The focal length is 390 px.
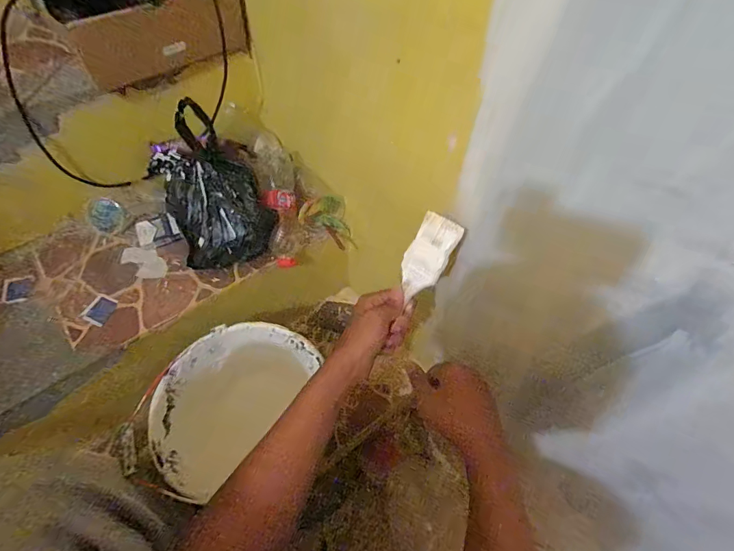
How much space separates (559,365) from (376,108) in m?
0.723

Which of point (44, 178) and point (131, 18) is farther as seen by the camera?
point (44, 178)

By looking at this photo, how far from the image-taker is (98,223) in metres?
0.720

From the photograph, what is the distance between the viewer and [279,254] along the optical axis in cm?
72.9

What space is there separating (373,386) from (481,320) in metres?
0.202

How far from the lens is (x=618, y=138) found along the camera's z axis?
0.301 m

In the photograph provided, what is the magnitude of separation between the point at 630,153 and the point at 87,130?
776 millimetres

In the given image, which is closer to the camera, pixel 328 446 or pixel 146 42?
pixel 328 446

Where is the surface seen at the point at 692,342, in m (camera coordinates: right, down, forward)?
(0.279, 0.057, 0.333)

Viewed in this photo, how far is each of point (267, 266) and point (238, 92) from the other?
348 millimetres

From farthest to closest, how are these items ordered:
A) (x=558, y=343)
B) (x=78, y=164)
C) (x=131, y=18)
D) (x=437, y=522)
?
(x=78, y=164) > (x=131, y=18) > (x=558, y=343) > (x=437, y=522)

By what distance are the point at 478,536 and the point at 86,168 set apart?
2.668 ft

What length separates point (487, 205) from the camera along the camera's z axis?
45.0 cm

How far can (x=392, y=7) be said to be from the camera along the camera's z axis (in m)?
0.868

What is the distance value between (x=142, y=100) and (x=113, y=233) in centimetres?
24.3

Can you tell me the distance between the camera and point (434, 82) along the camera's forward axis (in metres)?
0.920

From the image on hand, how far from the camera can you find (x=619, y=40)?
0.267 meters

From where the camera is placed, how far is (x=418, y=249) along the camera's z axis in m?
0.484

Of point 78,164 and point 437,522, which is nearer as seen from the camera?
point 437,522

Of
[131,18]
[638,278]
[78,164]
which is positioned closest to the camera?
[638,278]

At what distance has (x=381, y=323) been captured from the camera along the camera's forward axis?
0.463 m

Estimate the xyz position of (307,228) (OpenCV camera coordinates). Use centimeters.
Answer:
(-11.3, -8.9, 74.4)

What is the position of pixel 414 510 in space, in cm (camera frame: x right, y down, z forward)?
(5.4, 26.3, 44.1)
